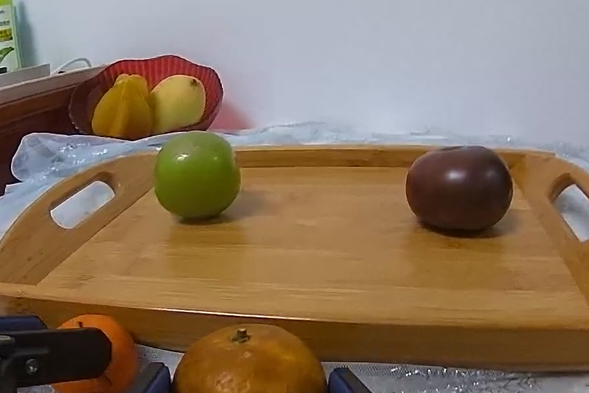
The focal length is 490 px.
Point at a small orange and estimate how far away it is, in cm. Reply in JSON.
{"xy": [120, 347], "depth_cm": 18.9}
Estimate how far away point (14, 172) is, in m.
0.54
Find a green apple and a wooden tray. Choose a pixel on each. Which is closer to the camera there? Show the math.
Green apple: pixel (197, 175), depth ≈ 30.8 cm
Wooden tray: pixel (319, 266), depth ≈ 25.9 cm
Comparison: 25.9 < 30.8
Closer: wooden tray
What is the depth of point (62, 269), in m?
0.29
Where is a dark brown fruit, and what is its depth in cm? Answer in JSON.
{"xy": [458, 188], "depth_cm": 25.5}
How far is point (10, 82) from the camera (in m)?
0.60
